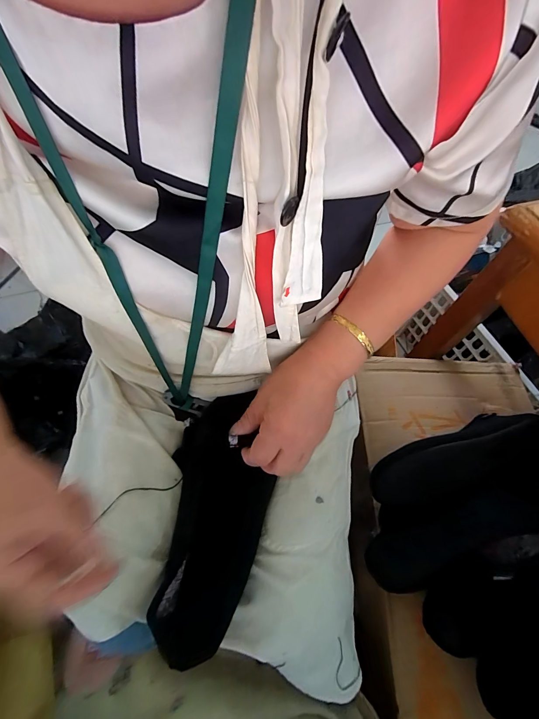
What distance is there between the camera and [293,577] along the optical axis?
30.6cm

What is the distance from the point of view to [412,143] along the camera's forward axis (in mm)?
150

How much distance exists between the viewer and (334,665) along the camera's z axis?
0.304m

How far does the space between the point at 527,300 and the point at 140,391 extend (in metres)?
0.516

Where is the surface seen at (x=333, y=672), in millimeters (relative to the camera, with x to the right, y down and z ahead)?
(62, 303, 305)

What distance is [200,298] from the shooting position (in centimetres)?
22.0

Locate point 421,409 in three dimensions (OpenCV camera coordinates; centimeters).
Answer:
(26.9, 8.8, 55.6)

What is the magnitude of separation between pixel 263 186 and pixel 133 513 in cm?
32.7

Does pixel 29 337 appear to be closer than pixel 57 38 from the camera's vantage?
No

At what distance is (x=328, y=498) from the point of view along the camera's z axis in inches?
13.48

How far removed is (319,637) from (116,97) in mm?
416

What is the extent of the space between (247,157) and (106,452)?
0.342 m

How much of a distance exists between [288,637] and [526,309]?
1.559 ft

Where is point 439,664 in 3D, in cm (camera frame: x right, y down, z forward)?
(22.0, 39.4, 40.6)

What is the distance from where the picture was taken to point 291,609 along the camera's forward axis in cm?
29.1

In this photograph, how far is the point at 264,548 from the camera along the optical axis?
1.053ft

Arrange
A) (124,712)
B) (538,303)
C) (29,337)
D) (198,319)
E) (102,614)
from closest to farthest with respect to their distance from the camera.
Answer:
(198,319) < (102,614) < (538,303) < (124,712) < (29,337)

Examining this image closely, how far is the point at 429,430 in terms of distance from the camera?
20.92 inches

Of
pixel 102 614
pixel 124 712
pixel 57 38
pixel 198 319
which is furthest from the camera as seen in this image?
pixel 124 712

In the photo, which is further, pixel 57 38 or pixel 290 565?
pixel 290 565

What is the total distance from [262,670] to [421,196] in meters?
0.781

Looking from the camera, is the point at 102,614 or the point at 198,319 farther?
the point at 102,614

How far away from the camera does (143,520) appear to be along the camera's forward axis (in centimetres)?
32.7
